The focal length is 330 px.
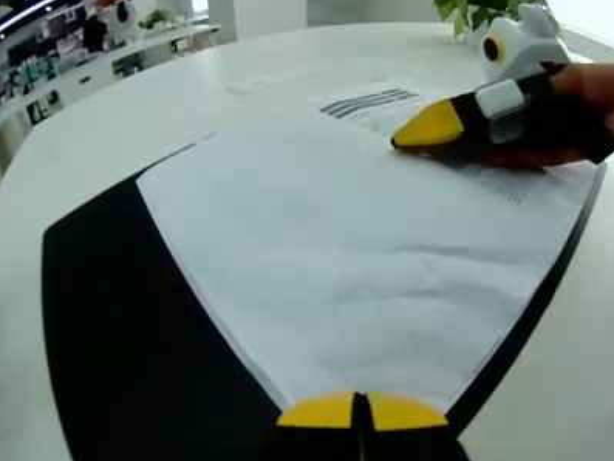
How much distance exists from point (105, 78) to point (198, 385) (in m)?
2.31

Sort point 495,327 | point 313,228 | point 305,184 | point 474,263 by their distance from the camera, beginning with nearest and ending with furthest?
1. point 495,327
2. point 474,263
3. point 313,228
4. point 305,184

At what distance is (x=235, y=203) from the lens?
0.22 m

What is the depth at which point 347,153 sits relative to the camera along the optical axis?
252 mm

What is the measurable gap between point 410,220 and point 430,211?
16mm

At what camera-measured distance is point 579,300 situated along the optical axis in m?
0.13

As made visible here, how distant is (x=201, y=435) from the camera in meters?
0.11

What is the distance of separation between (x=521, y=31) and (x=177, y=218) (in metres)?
0.31

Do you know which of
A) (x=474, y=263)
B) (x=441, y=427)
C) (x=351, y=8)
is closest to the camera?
(x=441, y=427)

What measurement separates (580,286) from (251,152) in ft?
0.88

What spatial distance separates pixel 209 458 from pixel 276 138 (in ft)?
0.83

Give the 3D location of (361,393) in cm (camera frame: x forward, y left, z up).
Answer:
(11.7, -2.0, -6.5)

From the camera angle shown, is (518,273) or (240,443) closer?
(240,443)

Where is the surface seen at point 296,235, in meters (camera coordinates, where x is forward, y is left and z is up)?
(0.190, 0.006, -0.003)

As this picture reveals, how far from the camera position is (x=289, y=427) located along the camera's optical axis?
3.18 inches

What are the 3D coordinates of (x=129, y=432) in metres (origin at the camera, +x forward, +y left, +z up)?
(0.111, 0.085, -0.088)

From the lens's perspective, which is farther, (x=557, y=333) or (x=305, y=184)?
(x=305, y=184)

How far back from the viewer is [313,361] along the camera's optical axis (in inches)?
5.15

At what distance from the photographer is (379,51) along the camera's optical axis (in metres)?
0.61

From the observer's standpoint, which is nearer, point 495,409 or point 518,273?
point 495,409

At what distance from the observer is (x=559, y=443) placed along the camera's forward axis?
0.269ft

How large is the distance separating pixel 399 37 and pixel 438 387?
0.93 metres

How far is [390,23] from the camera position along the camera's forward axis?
3.624ft
